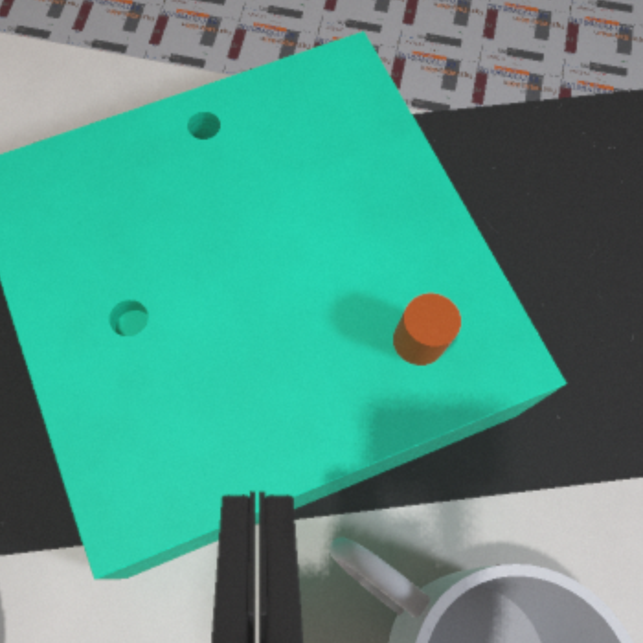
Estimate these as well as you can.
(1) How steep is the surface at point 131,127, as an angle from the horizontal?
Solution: 0 degrees
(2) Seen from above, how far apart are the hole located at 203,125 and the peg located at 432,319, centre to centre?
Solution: 5.9 inches
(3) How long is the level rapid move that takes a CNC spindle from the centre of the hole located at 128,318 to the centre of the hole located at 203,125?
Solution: 4.2 inches
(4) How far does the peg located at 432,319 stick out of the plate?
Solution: 1.0 inches
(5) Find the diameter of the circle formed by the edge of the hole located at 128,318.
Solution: 0.7 inches
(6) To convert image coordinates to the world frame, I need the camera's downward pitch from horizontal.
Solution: 67 degrees
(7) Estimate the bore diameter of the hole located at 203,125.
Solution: 0.7 inches
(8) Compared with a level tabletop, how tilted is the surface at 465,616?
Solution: 0 degrees
